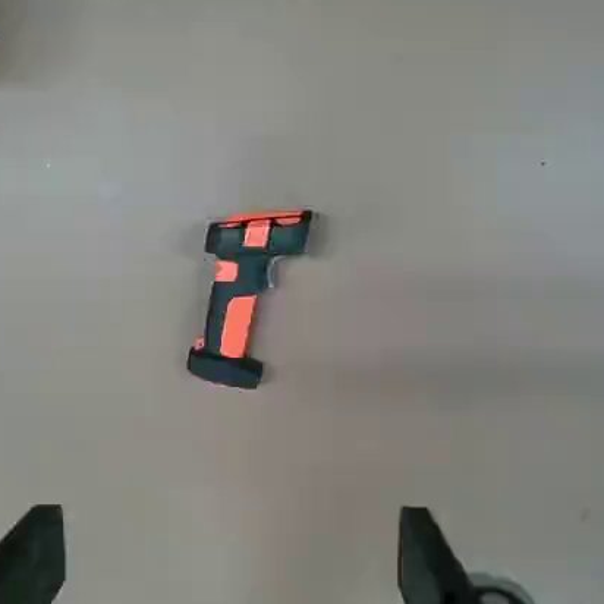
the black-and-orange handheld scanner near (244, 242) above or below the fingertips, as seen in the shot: above
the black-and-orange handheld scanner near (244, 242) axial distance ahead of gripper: 41 cm
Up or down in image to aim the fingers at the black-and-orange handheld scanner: up
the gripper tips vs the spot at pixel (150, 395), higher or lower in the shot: lower
